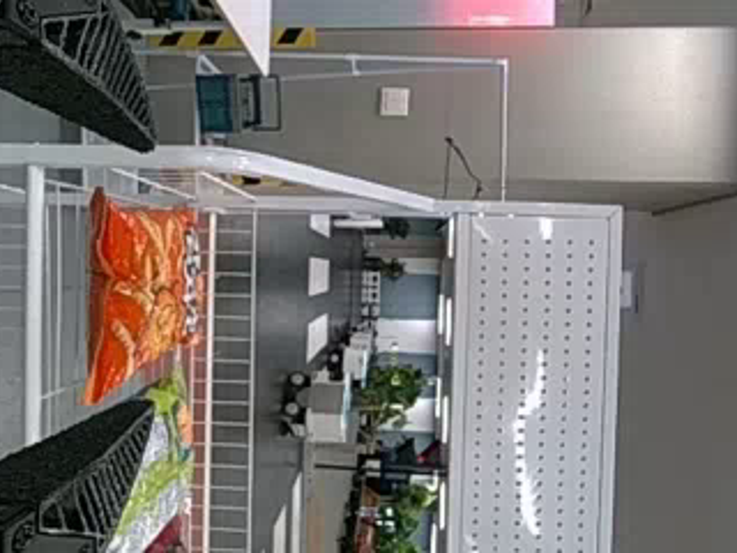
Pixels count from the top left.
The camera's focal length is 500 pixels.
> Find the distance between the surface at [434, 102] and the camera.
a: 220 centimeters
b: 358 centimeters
a: 220 centimeters
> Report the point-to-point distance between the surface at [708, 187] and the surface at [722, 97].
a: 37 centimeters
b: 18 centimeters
a: 37 centimeters
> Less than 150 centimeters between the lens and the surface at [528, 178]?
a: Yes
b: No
b: No
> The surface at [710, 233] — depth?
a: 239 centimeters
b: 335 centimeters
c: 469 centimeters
a: 239 centimeters
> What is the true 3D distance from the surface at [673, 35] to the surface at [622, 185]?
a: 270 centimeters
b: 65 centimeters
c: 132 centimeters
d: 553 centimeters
b: 65 centimeters
